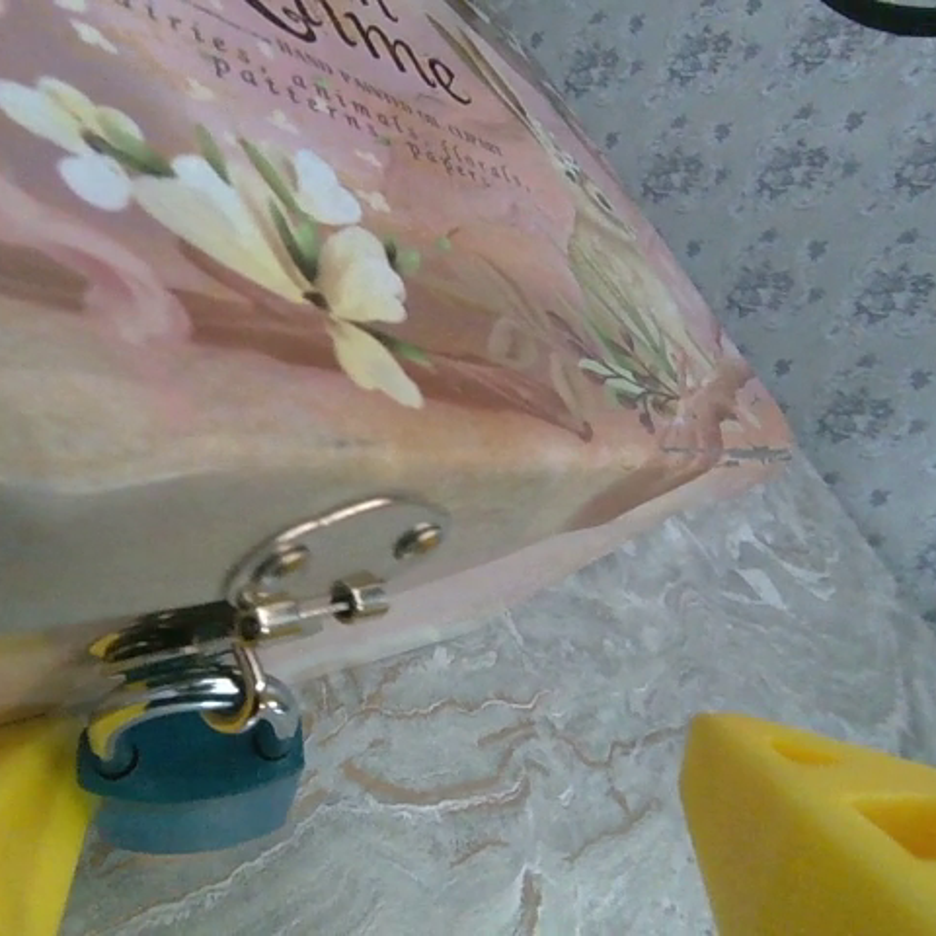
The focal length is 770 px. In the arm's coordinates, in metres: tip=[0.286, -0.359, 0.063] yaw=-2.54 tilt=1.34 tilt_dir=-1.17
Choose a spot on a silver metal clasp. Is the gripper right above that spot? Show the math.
Silver metal clasp: at (307, 576)
Where the gripper would land: (177, 853)
Error right in the image ≈ -0.021 m (measured parallel to the ground, though from here the point appears right of the landing spot)
Error up in the image ≈ 0.008 m
Image right, in the arm's axes = (cos(yaw), sin(yaw)) = (cos(-2.54), sin(-2.54)) = (-0.824, -0.566)
Image up, in the arm's axes = (-sin(yaw), cos(yaw)) = (0.566, -0.824)
Move = error right × image right + error up × image up = -0.021 × (-0.824, -0.566) + 0.008 × (0.566, -0.824) = (0.022, 0.005) m
Target = tip + move = (0.286, -0.359) + (0.022, 0.005) = (0.308, -0.354) m
Distance to move = √(0.022² + 0.005²) = 0.023 m
Lined up (within 0.02 m)? 0.023 ≥ 0.02, so no
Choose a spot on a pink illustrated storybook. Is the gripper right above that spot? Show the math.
Pink illustrated storybook: at (131, 371)
Where the gripper would land: (177, 853)
Error right in the image ≈ -0.050 m
Error up in the image ≈ 0.003 m
Image right, in the arm's axes = (cos(yaw), sin(yaw)) = (cos(-2.54), sin(-2.54)) = (-0.824, -0.566)
Image up, in the arm's axes = (-sin(yaw), cos(yaw)) = (0.566, -0.824)
Move = error right × image right + error up × image up = -0.050 × (-0.824, -0.566) + 0.003 × (0.566, -0.824) = (0.043, 0.026) m
Target = tip + move = (0.286, -0.359) + (0.043, 0.026) = (0.329, -0.333) m
Distance to move = √(0.043² + 0.026²) = 0.050 m
Lined up (within 0.02 m)? 0.050 ≥ 0.02, so no
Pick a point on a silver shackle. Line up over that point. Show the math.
Silver shackle: at (182, 695)
Where the gripper would land: (177, 853)
Error right in the image ≈ -0.027 m
Error up in the image ≈ -0.004 m
Image right, in the arm's axes = (cos(yaw), sin(yaw)) = (cos(-2.54), sin(-2.54)) = (-0.824, -0.566)
Image up, in the arm's axes = (-sin(yaw), cos(yaw)) = (0.566, -0.824)
Move = error right × image right + error up × image up = -0.027 × (-0.824, -0.566) + (-0.004) × (0.566, -0.824) = (0.020, 0.019) m
Target = tip + move = (0.286, -0.359) + (0.020, 0.019) = (0.306, -0.340) m
Distance to move = √(0.020² + 0.019²) = 0.028 m
Lined up already (within 0.02 m)? 0.028 ≥ 0.02, so no
